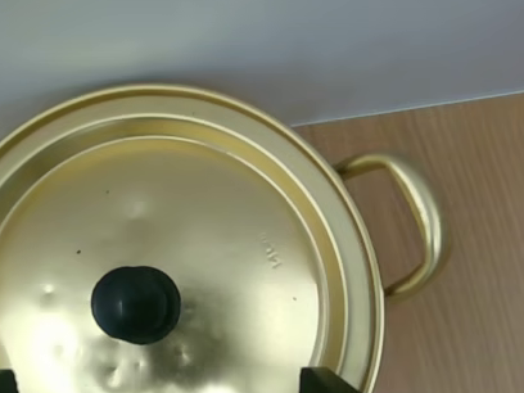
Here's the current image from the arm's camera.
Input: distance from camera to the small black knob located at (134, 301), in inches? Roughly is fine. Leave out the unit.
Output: 6
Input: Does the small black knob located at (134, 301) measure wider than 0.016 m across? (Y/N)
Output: Y
